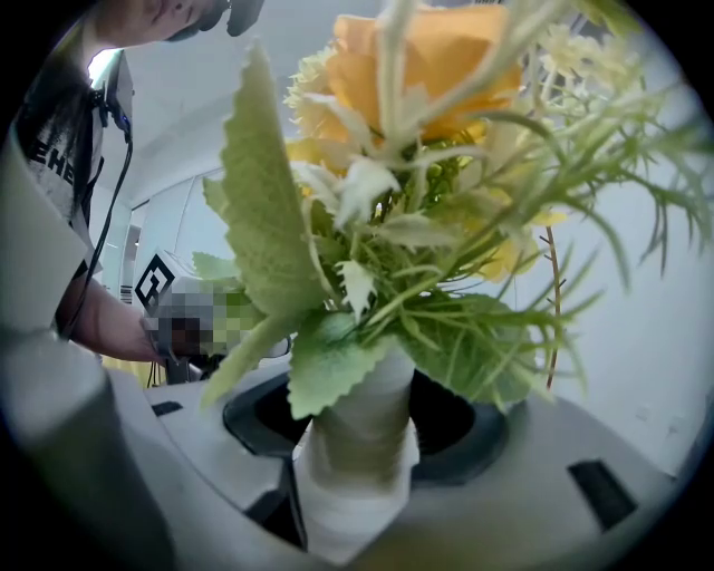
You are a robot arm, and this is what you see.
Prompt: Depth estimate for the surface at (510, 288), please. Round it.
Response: 107 centimeters

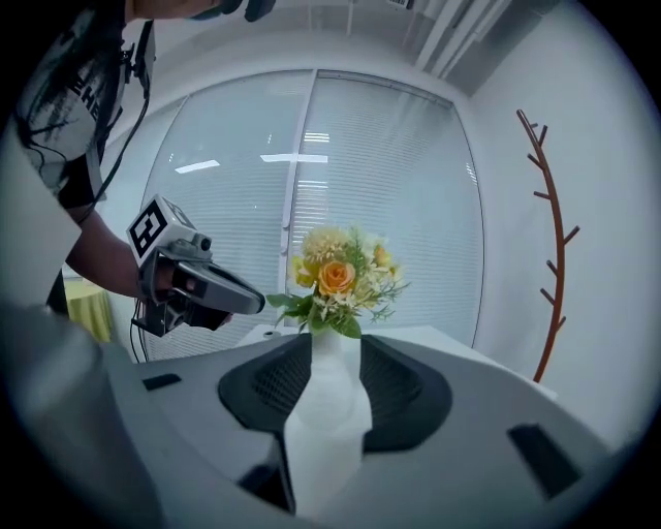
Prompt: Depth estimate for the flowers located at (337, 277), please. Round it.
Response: 15 centimeters

